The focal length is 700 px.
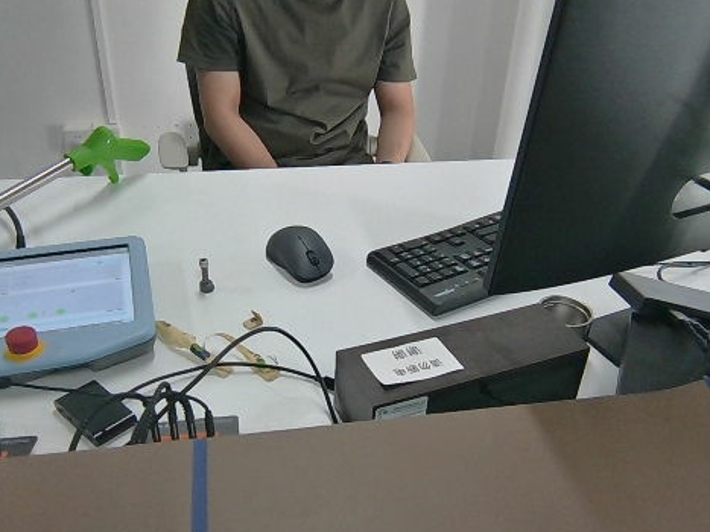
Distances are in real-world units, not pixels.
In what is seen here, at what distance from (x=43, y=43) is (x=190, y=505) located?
201.3cm

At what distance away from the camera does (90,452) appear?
1.546 feet

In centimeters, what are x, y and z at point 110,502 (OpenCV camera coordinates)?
(-15.5, 15.0, 43.7)

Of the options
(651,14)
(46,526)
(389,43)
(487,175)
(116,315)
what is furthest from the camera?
(389,43)

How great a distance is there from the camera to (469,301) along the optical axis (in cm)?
82.1

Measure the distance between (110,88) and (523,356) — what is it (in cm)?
190.6

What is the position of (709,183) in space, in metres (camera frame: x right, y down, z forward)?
(0.313, -0.073, 0.634)

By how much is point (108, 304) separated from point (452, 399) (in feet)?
1.244

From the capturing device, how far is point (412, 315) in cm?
80.7

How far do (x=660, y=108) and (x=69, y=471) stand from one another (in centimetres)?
50.4

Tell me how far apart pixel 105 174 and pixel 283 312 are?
1.550 feet

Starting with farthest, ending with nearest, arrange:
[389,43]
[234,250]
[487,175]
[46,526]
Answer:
1. [389,43]
2. [487,175]
3. [234,250]
4. [46,526]

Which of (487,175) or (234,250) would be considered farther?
(487,175)

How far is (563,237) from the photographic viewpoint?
23.26 inches

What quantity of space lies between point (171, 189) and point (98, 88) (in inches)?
52.02

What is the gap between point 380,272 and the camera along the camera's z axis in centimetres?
87.5

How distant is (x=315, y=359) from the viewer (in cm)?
73.1

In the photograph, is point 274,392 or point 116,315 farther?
point 116,315

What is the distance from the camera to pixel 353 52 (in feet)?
4.915

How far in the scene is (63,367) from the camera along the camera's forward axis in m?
0.665

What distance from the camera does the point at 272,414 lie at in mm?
659

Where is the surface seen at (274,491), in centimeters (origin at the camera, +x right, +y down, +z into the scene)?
(-5.2, 14.7, 45.1)
